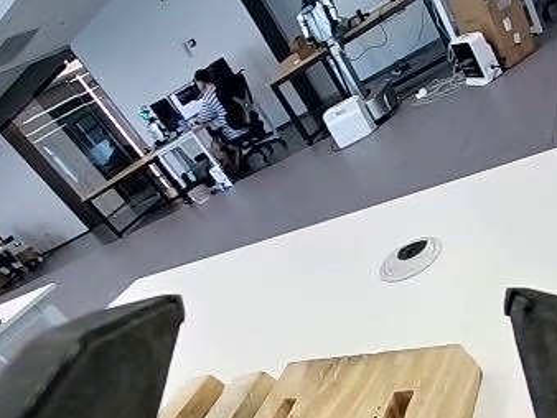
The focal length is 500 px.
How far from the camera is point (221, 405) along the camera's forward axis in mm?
354

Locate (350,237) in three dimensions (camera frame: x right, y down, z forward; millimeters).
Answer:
(78, 32, 542)

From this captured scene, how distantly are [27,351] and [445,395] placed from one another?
0.648ft

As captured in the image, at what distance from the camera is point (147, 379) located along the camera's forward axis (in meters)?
0.086

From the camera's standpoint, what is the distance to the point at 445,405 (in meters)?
0.217

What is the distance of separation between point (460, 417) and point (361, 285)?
0.229m

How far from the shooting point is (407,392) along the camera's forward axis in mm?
236

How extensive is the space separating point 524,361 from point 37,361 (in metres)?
0.077

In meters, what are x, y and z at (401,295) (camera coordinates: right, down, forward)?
(0.097, 0.069, 0.386)

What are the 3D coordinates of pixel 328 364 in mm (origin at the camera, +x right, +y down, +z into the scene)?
(30, 95, 296)

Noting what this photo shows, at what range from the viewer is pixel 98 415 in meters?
0.073

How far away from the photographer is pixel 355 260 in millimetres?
486

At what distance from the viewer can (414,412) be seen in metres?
0.222

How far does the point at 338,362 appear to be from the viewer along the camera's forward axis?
29.1cm

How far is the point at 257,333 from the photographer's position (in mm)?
494
